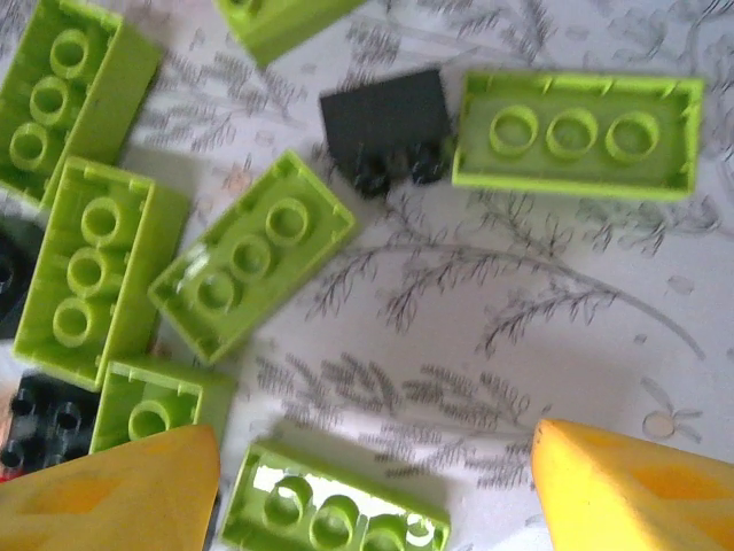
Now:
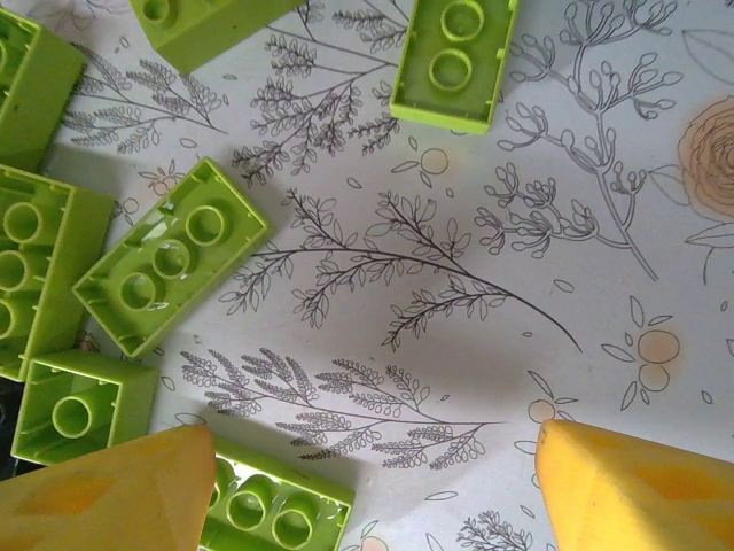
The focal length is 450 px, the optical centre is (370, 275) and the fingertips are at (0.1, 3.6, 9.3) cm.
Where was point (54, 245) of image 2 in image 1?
[132, 244]
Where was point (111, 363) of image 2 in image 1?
[184, 369]
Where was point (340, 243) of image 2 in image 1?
[428, 240]
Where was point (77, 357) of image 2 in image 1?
[150, 363]
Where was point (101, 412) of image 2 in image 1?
[178, 421]
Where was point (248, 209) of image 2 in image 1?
[331, 205]
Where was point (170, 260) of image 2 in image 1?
[249, 259]
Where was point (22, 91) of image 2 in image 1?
[101, 88]
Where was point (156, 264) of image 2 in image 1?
[234, 264]
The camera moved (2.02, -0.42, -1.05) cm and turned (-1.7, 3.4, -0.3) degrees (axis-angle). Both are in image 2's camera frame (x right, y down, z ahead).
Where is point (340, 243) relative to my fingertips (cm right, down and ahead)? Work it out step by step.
Same point in image 1: (428, 240)
Lens distortion: small
Without the rotation = (428, 240) rotated by (1.7, -3.4, 0.3) degrees = (401, 227)
Shift in x = 401 - 340 = 61 px
Pixels from centre = 401 - 370 = 31 px
Depth = (focal length · move right - pixels from centre · move ahead) / shift = (450 · 2.02 - 31 · (-1.05)) / 61 = (909 - (-32.55)) / 61 = 941.55 / 61 = 15.4 cm
Right of the camera = (x - centre x) · depth / focal length = (340 - 370) · 15.4 / 450 = -1.0 cm
Down from the camera = (y - centre y) · depth / focal length = (243 - 275) · 15.4 / 450 = -1.1 cm
From the fingertips = (right, down, depth) - fingertips = (-1.0, -1.1, 15.4) - (0.1, 3.6, 9.3) = (-1.1, -4.7, 6.1) cm
Would the fingertips close on that exact spot? no
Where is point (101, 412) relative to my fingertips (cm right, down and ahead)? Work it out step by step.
Same point in image 1: (178, 421)
Lens distortion: small
Without the rotation = (178, 421) rotated by (1.7, -3.4, 0.3) degrees = (147, 409)
Shift in x = 147 - 101 = 46 px
Pixels from centre = 147 - 370 = -223 px
Depth = (focal length · move right - pixels from centre · move ahead) / shift = (450 · 2.02 - (-223) · (-1.05)) / 46 = (909 - 234.15) / 46 = 674.85 / 46 = 14.7 cm
Right of the camera ≈ -8.9 cm
Down from the camera ≈ 4.6 cm
From the fingertips = (right, down, depth) - fingertips = (-8.9, 4.6, 14.7) - (0.1, 3.6, 9.3) = (-9.0, 1.0, 5.4) cm
Would the fingertips close on that exact spot? no
